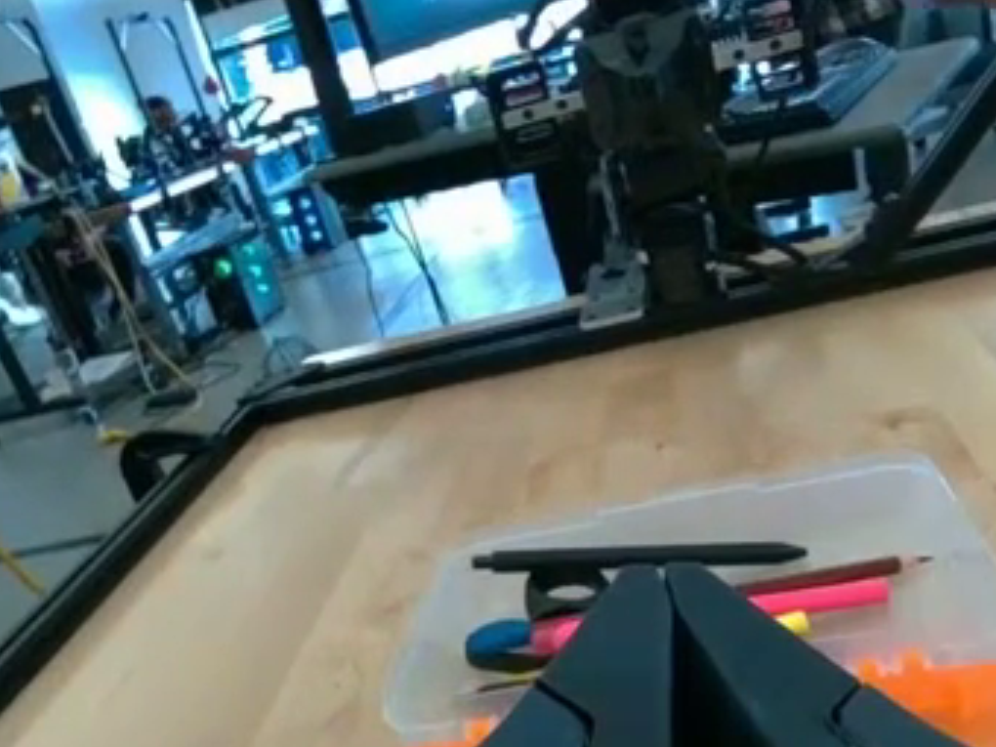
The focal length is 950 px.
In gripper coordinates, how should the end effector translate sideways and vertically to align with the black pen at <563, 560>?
0.5 inches left, then 5.5 inches down
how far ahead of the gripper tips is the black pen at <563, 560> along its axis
~10.8 inches
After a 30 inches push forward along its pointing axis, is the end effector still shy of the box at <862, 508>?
No
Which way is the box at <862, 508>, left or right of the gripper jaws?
Right
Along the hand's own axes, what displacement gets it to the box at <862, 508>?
4.7 inches right, then 4.7 inches down, then 11.2 inches forward
